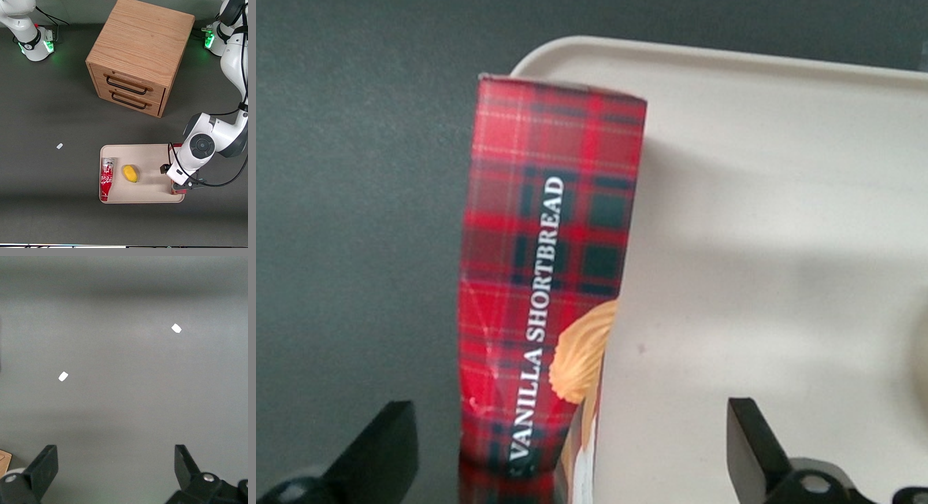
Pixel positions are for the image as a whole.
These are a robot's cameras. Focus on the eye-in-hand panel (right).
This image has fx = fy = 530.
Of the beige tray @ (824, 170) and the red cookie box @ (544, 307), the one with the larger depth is the beige tray.
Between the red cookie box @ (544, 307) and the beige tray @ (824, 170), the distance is 16.4cm.
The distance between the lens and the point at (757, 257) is 23.5cm.
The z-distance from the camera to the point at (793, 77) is 22.7cm.
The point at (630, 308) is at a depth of 23.6cm.
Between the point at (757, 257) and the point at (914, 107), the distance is 9.7cm.
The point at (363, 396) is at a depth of 23.9cm.
